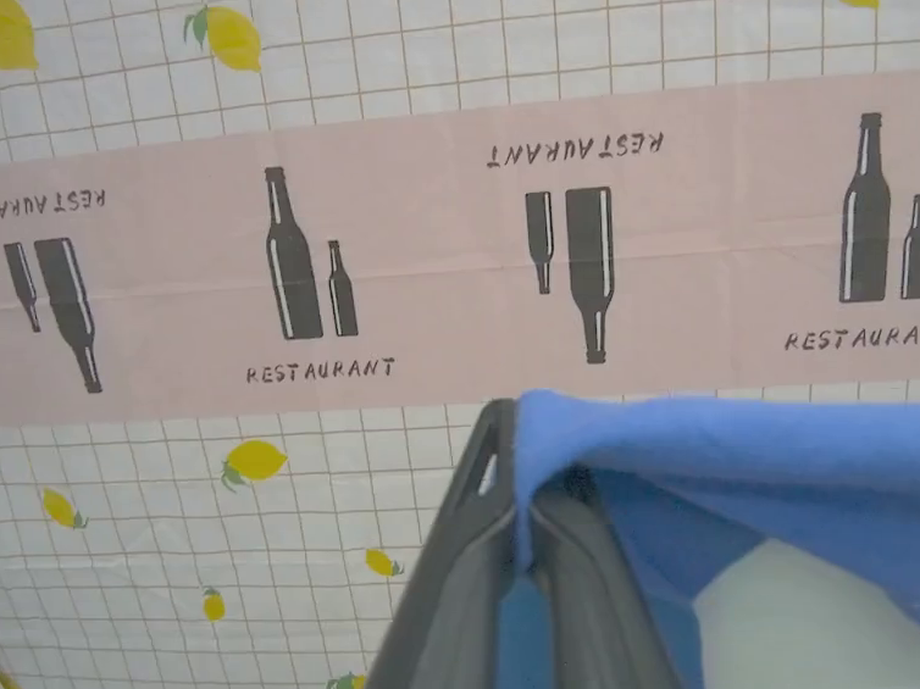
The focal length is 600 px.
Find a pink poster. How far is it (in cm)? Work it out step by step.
Position in the image: (681, 237)
Edge pixels: (409, 117), (428, 402)
Size in pixels = √((428 - 409)² + (402 - 117)²) = 286 px
True size ≈ 30.1 cm
Depth = focal length · true size / size in pixels = 600 · 30.1 / 286 = 63.1 cm
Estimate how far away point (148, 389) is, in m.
0.703
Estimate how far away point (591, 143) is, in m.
0.597
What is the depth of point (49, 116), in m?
0.624
